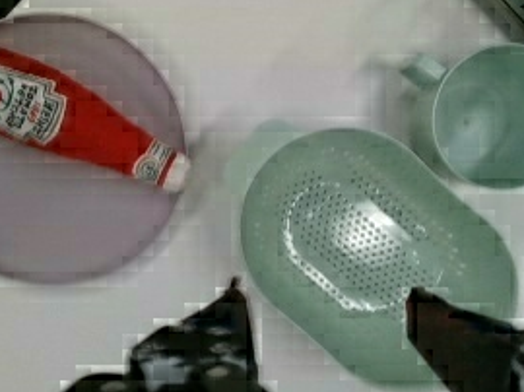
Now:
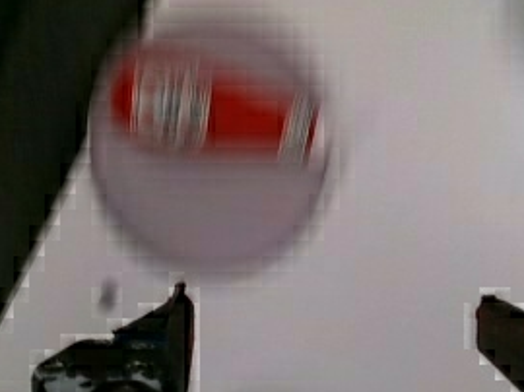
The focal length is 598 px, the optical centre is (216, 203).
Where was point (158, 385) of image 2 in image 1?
on the gripper
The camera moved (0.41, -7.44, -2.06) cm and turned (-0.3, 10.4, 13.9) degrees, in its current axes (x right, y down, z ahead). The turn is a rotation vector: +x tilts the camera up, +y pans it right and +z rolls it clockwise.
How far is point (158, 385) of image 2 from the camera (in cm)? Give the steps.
Match in image 1: it moves with the camera, so can't triangulate
Estimated depth ≈ 10.9 cm
